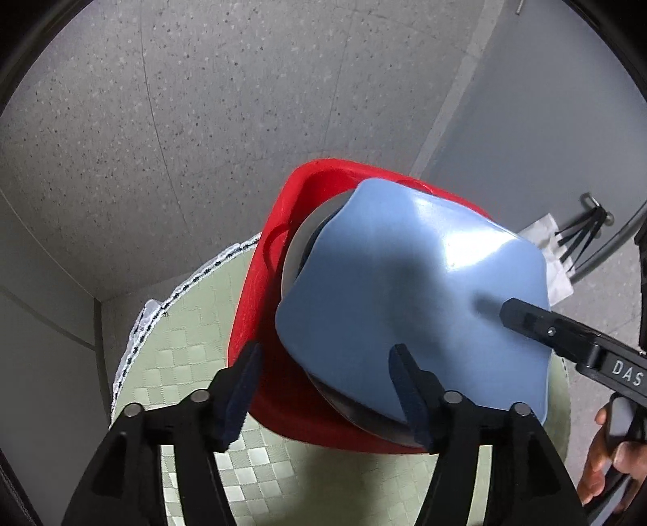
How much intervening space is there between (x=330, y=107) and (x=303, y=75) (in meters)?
0.143

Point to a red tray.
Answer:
(259, 323)

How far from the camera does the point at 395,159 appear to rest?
96.8cm

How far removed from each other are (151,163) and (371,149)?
29.10 inches

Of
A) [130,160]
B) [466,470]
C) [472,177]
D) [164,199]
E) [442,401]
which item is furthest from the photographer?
[472,177]

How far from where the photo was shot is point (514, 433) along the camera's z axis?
0.156 ft

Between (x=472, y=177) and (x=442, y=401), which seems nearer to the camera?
(x=442, y=401)

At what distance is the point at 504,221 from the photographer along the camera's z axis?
2.639ft

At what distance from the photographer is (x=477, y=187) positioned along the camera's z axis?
2.884 ft

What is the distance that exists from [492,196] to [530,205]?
18.0 centimetres

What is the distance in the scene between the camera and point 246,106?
0.516 meters

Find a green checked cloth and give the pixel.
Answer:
(182, 364)

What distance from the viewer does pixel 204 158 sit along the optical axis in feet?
1.945

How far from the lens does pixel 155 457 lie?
0.049 metres

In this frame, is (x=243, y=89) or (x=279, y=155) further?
(x=279, y=155)

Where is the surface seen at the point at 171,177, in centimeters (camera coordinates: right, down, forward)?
(-44.2, -26.6, 57.8)

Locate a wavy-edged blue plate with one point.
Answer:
[409, 291]

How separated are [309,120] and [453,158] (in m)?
0.665

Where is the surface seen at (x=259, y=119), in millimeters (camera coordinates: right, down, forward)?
(-186, -403, 570)

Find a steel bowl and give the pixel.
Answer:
(294, 251)

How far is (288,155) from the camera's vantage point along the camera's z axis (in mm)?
729
